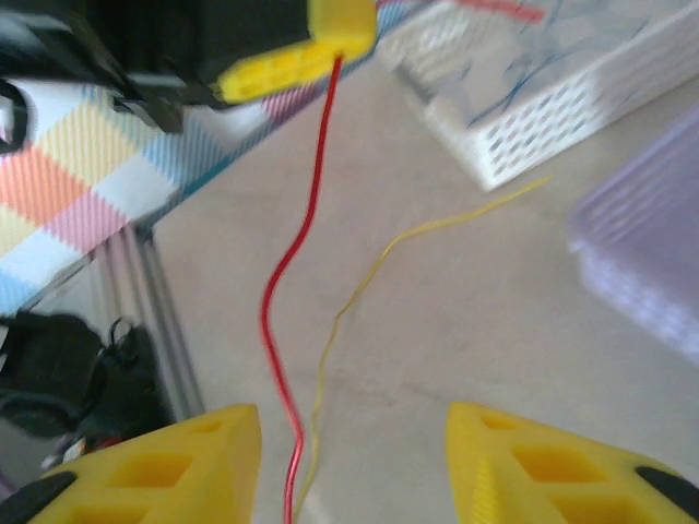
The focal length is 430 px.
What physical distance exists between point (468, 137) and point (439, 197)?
3.62 inches

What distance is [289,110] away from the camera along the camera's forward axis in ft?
2.176

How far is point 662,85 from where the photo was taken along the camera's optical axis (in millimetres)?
363

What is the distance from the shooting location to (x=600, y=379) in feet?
0.926

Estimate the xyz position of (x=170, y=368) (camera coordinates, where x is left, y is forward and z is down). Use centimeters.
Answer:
(18.3, 45.1, 11.1)

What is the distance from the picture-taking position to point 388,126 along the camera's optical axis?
1.684 feet

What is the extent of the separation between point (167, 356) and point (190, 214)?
0.214 m

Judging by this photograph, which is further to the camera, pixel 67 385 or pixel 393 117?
pixel 393 117

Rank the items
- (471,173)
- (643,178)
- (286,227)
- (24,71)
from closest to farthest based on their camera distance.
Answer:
1. (24,71)
2. (643,178)
3. (471,173)
4. (286,227)

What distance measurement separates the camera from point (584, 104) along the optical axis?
0.349 metres

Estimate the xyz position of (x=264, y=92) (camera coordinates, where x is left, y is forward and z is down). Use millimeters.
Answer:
(30, 163, -65)

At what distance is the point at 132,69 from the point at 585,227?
0.820 ft

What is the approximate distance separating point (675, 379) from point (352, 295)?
9.69 inches

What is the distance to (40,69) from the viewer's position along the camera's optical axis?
0.131 m

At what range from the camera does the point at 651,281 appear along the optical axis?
225 millimetres

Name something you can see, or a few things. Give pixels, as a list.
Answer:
- red cable (264, 316)
- yellow cable (363, 282)

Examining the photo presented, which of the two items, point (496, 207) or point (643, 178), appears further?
point (496, 207)

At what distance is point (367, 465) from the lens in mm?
315
